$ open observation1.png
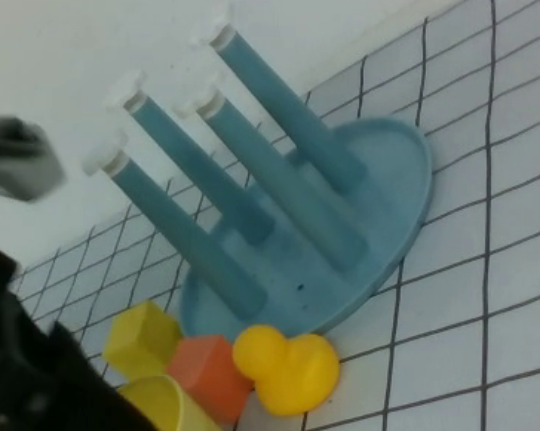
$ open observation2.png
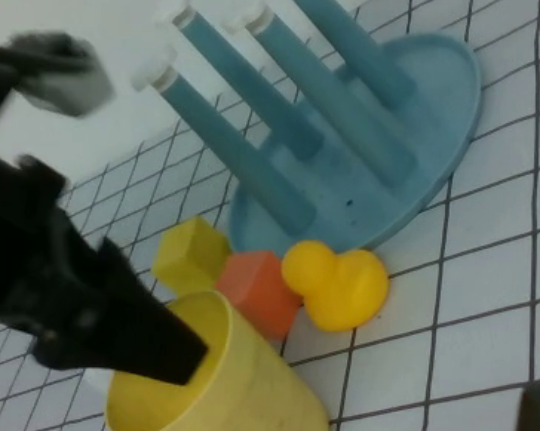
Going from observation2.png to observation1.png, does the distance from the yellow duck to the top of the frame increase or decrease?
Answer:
Increase
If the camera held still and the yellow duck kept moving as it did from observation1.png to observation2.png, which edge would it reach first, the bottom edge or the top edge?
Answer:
The top edge
